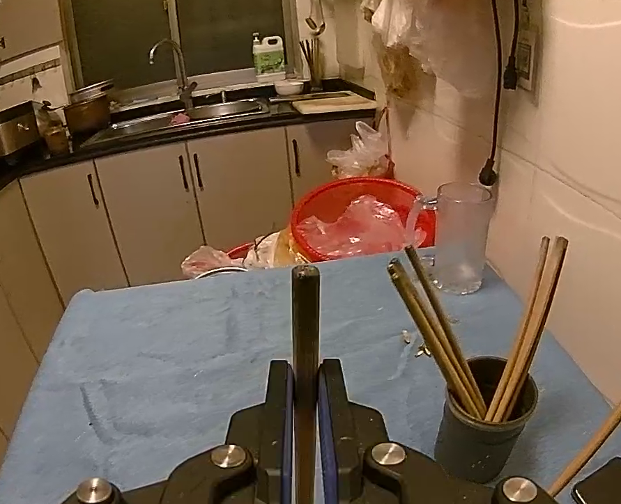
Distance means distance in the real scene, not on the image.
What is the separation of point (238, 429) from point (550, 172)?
682 millimetres

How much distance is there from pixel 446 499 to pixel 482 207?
1.747ft

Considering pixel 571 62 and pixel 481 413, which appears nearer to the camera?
pixel 481 413

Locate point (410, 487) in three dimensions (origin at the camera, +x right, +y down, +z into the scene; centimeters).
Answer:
(1.8, 4.2, 6.6)

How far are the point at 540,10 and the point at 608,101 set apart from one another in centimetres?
20.0

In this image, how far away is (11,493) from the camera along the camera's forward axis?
320 mm

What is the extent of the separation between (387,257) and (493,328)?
0.23m

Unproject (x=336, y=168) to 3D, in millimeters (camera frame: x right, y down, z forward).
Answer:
(89, -286, 1434)

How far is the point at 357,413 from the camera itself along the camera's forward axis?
0.300 feet

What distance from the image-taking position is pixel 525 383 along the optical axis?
32.2 centimetres

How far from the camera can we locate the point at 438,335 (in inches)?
12.13

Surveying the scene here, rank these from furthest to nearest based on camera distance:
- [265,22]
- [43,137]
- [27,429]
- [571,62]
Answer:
[265,22], [43,137], [571,62], [27,429]

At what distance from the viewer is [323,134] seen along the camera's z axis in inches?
59.92

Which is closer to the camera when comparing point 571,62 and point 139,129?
point 571,62

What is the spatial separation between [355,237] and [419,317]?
21.17 inches

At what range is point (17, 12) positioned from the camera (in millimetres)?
1468

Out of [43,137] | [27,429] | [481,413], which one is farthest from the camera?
[43,137]

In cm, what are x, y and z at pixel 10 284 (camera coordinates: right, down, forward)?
(-108.2, 11.2, 126.4)

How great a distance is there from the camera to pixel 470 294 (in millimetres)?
600

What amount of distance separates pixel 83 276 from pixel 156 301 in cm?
123.5

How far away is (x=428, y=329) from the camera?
0.992ft

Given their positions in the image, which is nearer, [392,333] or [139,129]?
[392,333]

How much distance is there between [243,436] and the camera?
0.281 ft
